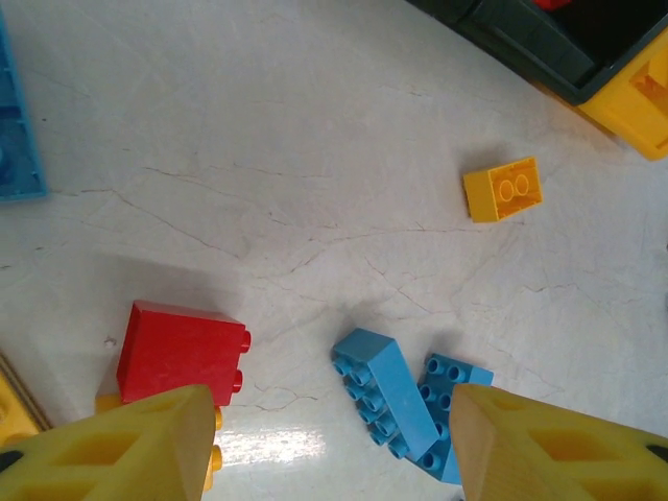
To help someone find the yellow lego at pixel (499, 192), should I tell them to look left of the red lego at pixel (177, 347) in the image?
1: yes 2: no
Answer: 2
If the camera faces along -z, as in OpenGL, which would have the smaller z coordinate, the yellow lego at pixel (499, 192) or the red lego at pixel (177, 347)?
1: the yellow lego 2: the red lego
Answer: 1
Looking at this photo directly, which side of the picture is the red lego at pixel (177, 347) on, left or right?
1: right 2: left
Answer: 2
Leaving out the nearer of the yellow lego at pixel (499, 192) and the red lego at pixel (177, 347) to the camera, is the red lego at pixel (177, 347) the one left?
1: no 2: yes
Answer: 1
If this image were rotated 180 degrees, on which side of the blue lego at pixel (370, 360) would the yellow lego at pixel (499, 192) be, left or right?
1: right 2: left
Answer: 2
